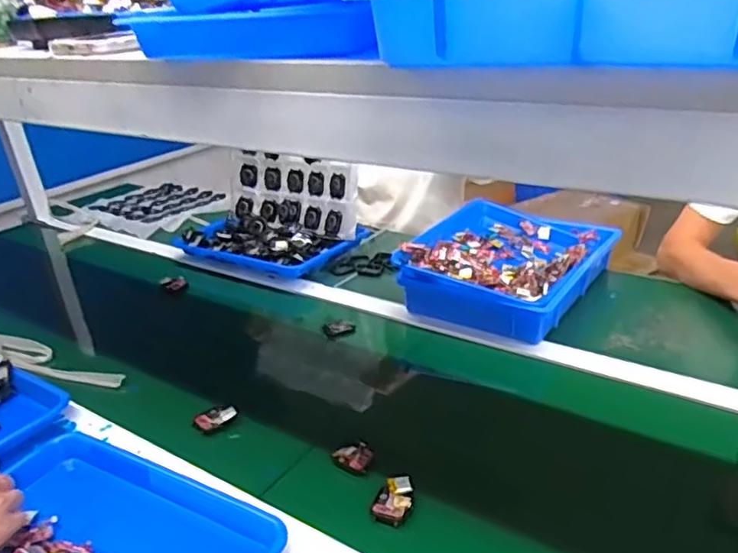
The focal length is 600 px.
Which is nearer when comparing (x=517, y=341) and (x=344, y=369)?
(x=517, y=341)

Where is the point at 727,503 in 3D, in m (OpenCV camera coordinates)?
(0.596, 0.380, 0.965)

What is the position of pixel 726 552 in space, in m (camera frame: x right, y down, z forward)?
(0.583, 0.453, 0.941)

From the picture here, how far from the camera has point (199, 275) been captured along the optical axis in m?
1.245

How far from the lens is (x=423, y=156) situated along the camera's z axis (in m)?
0.343

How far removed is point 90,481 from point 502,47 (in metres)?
0.589

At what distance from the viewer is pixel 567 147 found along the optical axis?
11.36 inches

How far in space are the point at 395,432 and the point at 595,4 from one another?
3.593ft

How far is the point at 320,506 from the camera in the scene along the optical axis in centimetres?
58.6

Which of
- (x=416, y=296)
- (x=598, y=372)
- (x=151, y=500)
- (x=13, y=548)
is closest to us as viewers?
(x=13, y=548)

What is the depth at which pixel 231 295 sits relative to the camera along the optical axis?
1.330m

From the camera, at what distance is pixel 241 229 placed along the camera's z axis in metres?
1.188

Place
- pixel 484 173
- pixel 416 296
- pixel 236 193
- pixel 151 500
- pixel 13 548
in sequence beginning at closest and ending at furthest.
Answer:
pixel 484 173 → pixel 13 548 → pixel 151 500 → pixel 416 296 → pixel 236 193

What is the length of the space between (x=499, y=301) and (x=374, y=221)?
0.631 meters

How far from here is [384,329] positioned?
1.207 m

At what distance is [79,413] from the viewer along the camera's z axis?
0.713 meters

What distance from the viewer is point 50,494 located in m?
0.614

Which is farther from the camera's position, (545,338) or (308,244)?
(308,244)

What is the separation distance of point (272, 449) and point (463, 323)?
0.334 meters

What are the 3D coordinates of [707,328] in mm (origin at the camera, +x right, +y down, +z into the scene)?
(493, 79, 873)

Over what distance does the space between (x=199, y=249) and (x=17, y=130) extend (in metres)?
0.504

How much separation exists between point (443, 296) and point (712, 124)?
617 mm

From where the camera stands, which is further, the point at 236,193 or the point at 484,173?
the point at 236,193
